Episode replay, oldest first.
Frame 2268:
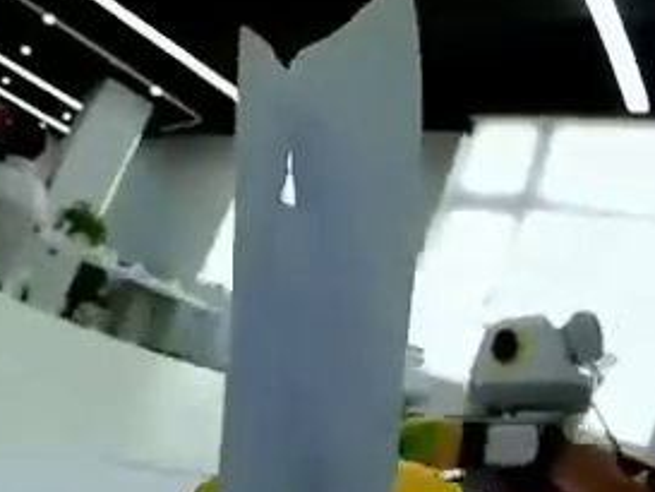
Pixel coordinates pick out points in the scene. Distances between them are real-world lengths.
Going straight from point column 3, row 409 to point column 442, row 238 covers 3.05 meters.
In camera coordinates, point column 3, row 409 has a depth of 0.42 meters.
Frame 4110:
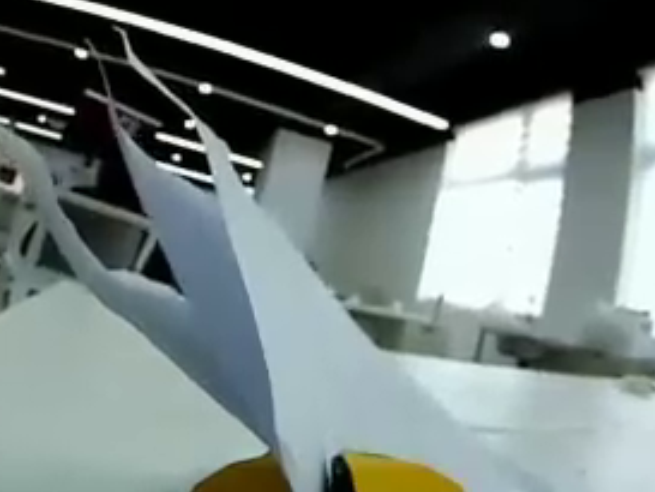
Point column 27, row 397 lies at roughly 0.28 meters from the camera.
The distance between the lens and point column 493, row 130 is 4.43 meters.
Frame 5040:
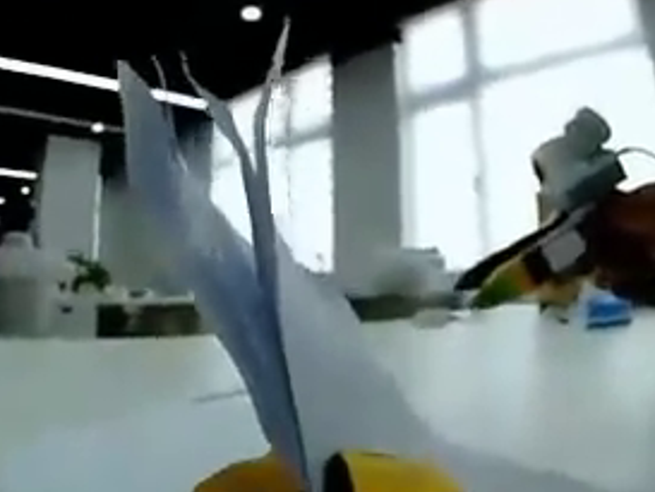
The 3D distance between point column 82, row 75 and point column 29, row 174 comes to 2.56 meters.
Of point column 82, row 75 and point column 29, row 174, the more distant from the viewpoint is point column 29, row 174.
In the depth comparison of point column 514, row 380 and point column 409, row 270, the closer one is point column 514, row 380.
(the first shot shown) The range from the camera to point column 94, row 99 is 5.27 meters.
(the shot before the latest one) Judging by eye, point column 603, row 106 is 3.15 meters from the camera.
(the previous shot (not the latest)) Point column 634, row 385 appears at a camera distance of 1.27 meters.
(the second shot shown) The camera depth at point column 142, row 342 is 0.58 meters.
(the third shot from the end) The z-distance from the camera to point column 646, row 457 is 1.91 meters.
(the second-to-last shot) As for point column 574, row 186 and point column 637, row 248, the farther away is point column 574, row 186.
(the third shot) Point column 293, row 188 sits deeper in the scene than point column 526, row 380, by 3.52 meters.
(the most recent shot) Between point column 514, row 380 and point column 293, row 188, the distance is 3.61 meters.
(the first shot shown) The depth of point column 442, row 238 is 3.26 meters.
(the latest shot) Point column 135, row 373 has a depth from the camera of 0.66 meters.
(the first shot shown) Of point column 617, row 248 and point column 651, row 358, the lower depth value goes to point column 651, row 358.
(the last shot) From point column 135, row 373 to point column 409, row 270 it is 2.20 meters.
